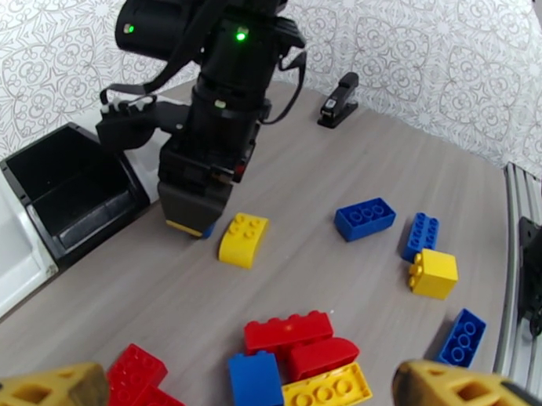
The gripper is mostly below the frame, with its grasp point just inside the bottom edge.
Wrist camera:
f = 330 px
- fingertip line-up move for the yellow brick at column 325, row 394: Right 56 millimetres, down 118 millimetres
